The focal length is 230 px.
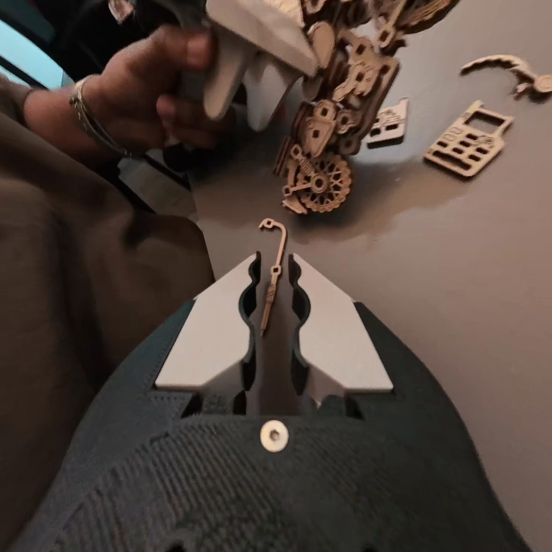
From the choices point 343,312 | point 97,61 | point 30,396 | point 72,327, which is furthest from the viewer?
point 97,61

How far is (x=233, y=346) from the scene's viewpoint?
0.075 metres

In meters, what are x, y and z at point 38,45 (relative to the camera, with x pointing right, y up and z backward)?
(-0.812, 0.788, -0.791)

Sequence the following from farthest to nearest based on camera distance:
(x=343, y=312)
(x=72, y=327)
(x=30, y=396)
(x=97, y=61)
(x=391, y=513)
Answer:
(x=97, y=61), (x=72, y=327), (x=30, y=396), (x=343, y=312), (x=391, y=513)

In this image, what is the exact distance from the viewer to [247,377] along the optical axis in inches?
2.92

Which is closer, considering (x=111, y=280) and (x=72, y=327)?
(x=72, y=327)

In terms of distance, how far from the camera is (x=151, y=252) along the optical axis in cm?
22.6

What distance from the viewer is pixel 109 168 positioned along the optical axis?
30.5 centimetres

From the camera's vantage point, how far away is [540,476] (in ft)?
0.294

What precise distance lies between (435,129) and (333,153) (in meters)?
0.065

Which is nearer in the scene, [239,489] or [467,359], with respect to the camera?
[239,489]

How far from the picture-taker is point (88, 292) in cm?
17.3

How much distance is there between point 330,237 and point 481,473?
12.3 centimetres

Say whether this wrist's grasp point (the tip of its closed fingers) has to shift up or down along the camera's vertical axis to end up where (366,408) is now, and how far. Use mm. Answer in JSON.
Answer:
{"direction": "down", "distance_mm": 48}

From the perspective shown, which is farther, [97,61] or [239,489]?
[97,61]

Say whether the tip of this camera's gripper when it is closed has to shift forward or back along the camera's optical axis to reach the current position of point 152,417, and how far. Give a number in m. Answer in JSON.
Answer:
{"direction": "back", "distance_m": 0.096}

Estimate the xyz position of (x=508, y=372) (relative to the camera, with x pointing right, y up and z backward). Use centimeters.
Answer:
(10.0, -4.2, -10.0)

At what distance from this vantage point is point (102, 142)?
22.0 centimetres

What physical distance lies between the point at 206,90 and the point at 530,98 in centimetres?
17.8

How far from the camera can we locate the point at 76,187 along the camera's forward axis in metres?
0.221

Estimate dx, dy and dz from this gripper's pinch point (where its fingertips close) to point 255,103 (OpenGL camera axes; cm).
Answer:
(-1.5, 11.1, -1.6)

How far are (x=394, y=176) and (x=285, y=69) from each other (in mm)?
98

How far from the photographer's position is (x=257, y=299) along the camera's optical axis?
0.547 ft

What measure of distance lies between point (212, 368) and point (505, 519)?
0.068 metres

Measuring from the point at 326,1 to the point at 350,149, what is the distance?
0.060m

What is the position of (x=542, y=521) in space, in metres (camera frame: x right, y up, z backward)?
(0.100, -0.092, -0.087)

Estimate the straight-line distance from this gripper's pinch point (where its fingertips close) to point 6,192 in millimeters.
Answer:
192
